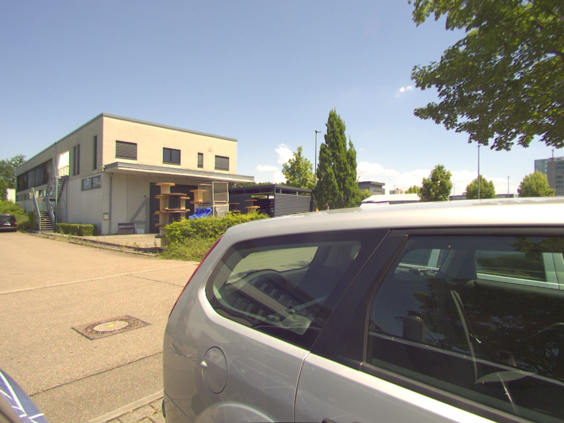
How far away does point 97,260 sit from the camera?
12.8 metres

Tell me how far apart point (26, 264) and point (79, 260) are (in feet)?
5.06

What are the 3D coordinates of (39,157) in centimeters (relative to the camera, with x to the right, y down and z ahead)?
(-3128, -675, 4571)

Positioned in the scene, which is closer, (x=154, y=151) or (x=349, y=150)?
(x=349, y=150)

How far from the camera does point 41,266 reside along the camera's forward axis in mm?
11315

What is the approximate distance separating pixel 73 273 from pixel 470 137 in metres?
11.5

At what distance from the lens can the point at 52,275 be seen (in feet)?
30.3

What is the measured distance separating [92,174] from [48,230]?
10.7 m

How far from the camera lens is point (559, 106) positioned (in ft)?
23.9

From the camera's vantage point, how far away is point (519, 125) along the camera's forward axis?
9898 mm

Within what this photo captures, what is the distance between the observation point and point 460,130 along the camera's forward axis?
10318 mm

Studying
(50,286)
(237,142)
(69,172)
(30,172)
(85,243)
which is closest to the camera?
(50,286)

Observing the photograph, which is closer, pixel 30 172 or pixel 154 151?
pixel 154 151

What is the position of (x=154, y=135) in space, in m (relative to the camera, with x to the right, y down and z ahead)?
(-10.73, -6.24, 29.69)

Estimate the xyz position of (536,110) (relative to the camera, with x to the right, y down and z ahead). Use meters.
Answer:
(5.62, -2.17, 7.68)

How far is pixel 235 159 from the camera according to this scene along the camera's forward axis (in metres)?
35.4

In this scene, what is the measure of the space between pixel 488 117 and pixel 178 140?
1063 inches

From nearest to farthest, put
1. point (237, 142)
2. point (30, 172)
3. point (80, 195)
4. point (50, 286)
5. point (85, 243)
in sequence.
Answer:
point (50, 286) → point (85, 243) → point (80, 195) → point (237, 142) → point (30, 172)

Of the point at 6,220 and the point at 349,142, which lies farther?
the point at 6,220

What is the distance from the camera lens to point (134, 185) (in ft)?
94.0

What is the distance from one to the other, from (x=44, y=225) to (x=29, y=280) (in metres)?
31.0

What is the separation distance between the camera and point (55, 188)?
126 feet

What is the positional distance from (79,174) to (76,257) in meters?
20.7
